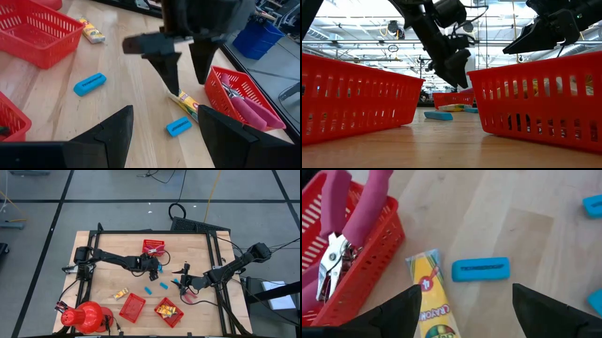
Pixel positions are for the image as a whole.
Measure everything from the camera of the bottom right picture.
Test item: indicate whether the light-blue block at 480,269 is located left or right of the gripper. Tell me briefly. From what I can see, right.
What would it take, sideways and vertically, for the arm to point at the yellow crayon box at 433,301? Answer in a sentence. Move 1.0 in to the left and 1.2 in down to align with the yellow crayon box at 433,301.
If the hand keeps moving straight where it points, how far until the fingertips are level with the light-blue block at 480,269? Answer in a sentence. That'd be 2.2 in.
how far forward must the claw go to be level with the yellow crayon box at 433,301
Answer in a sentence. It's 1.3 in.
